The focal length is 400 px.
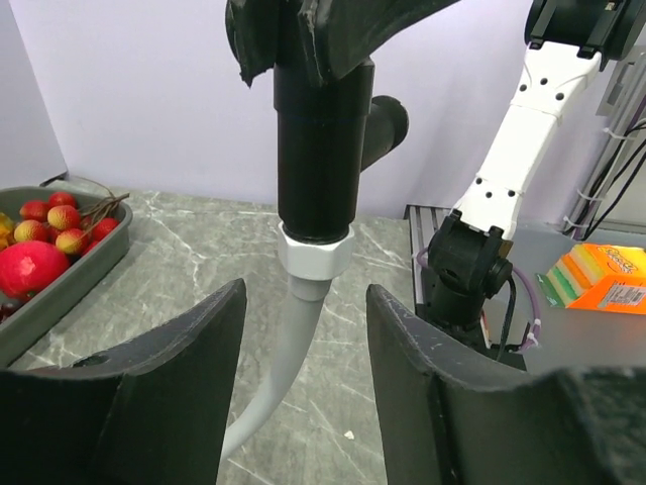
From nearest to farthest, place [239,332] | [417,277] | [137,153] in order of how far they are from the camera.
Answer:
[239,332], [417,277], [137,153]

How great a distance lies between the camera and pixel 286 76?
92 mm

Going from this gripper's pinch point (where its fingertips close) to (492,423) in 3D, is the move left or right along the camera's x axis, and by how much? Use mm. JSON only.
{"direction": "right", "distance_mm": 26}

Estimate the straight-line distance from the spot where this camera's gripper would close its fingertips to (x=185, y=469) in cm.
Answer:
7.4

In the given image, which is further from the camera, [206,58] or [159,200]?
[159,200]

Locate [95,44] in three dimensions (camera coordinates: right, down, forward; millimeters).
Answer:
(-391, -345, 674)

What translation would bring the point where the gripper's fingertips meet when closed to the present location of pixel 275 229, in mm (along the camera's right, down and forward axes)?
(-74, -44, 533)

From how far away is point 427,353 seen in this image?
0.274 ft

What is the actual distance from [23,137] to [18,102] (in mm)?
62

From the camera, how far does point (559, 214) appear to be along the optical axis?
0.729m

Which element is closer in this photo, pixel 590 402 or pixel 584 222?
pixel 590 402

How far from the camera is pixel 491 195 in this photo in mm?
418

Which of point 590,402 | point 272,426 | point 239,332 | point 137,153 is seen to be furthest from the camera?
point 137,153

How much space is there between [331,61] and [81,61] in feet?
2.637

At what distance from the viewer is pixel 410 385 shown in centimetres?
7.6

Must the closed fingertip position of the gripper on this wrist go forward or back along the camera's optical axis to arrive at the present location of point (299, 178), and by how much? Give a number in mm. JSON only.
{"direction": "back", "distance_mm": 44}

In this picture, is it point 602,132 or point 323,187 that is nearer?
point 323,187

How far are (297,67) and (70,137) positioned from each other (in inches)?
34.50

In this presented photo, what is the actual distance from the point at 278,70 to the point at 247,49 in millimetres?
11

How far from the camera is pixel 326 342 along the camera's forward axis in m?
0.487

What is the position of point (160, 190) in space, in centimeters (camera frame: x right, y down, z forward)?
(-33.7, -11.4, 82.6)

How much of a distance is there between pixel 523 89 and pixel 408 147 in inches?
12.09

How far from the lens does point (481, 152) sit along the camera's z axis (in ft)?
2.262

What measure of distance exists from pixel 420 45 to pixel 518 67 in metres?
0.155

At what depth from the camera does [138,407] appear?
65 millimetres

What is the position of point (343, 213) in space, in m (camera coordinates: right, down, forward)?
(0.006, -0.009, 0.113)

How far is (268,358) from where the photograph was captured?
0.463 m
